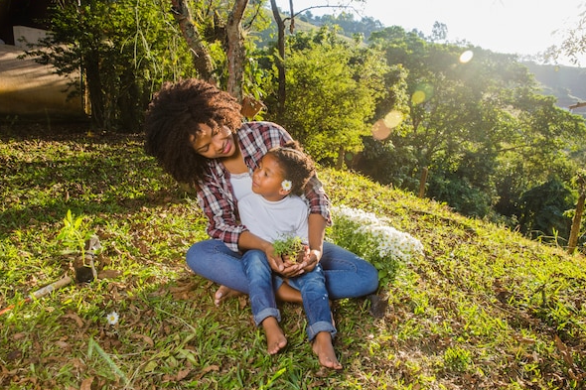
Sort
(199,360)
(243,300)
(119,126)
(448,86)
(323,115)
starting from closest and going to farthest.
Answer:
(199,360) → (243,300) → (119,126) → (323,115) → (448,86)

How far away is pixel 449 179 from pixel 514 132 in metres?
4.62

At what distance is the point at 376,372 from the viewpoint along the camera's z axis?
7.58ft

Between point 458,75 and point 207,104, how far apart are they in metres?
22.9

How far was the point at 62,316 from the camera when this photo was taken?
2.51 metres

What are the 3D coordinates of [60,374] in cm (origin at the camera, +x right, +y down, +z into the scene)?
(-129, 100, 207)

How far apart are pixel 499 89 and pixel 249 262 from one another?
2341cm

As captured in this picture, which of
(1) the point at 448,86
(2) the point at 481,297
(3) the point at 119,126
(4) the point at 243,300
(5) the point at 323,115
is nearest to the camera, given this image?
(4) the point at 243,300

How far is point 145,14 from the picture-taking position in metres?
6.51

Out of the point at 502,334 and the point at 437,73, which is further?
the point at 437,73

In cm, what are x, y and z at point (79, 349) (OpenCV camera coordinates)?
(-128, 93, 225)

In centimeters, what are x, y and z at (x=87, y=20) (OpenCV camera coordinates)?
(-394, -336, 726)

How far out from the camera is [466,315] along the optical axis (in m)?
3.14

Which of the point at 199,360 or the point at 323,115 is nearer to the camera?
the point at 199,360

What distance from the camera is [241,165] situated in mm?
2739

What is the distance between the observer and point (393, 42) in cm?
2527

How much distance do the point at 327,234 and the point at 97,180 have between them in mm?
3408

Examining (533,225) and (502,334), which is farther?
(533,225)

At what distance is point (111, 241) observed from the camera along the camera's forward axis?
3.51 metres

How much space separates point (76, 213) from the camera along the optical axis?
408 cm

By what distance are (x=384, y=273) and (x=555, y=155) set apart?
25480 mm

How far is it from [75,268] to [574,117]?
26.5m

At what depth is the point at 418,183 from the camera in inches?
824
